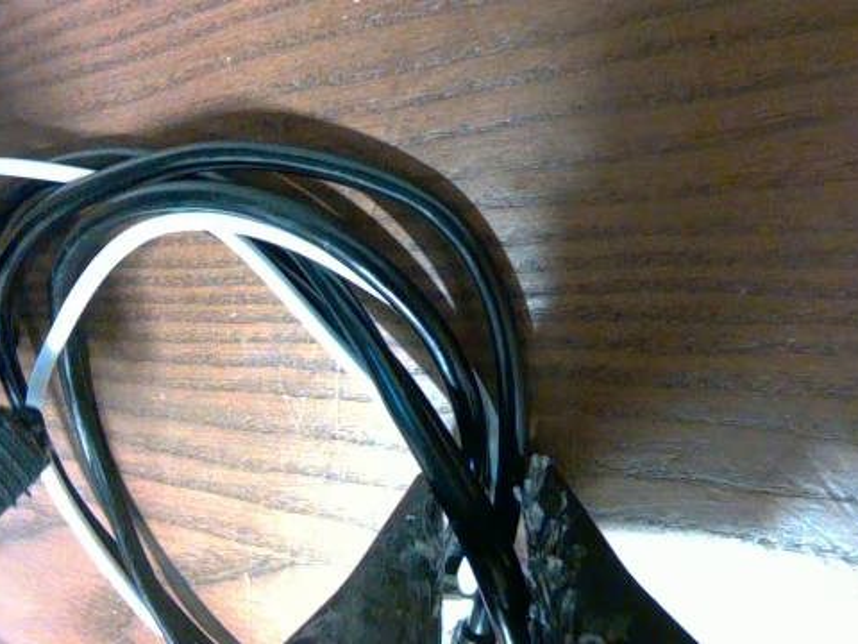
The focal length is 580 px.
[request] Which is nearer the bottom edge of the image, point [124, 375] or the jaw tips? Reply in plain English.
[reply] The jaw tips are nearer the bottom of the image than point [124, 375].
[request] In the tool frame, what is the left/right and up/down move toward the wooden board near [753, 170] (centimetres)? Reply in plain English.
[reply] Aiming the tool tip at the wooden board without moving forward requires 3.4 centimetres to the right and 5.8 centimetres up.
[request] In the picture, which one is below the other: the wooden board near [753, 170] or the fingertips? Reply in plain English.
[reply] The fingertips appear below the wooden board near [753, 170] in the picture.
